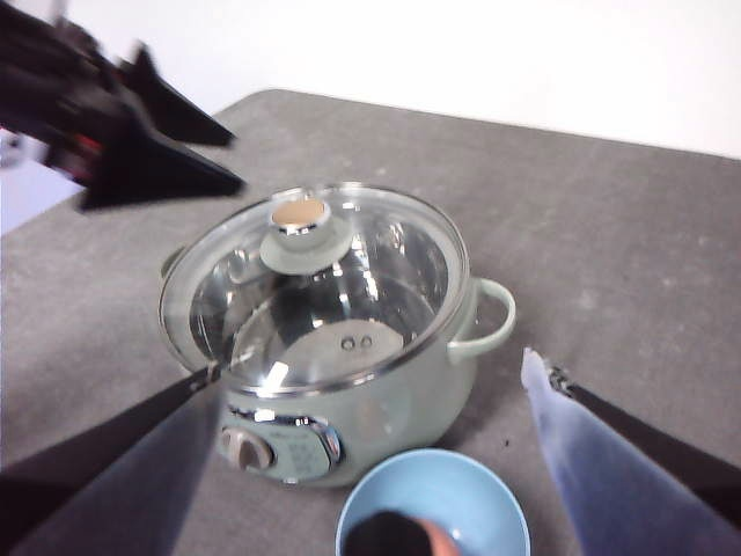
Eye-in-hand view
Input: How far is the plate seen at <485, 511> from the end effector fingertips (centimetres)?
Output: About 27.8 centimetres.
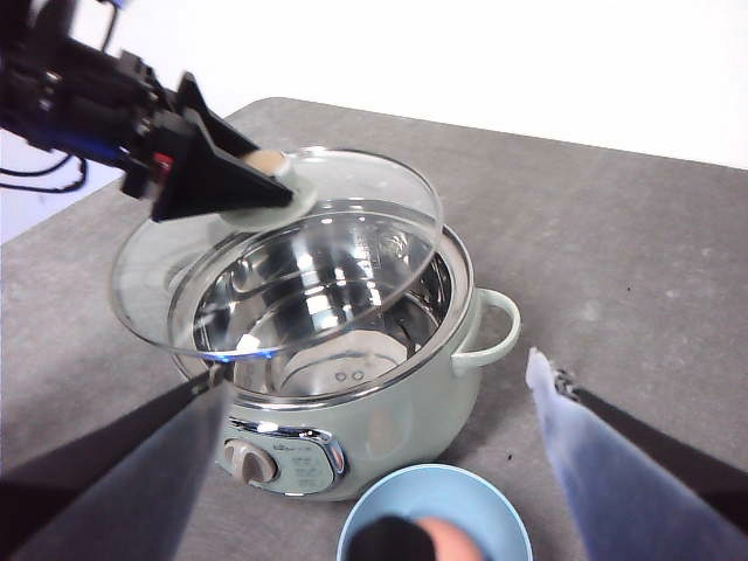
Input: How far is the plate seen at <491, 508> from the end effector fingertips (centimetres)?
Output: About 27.1 centimetres.
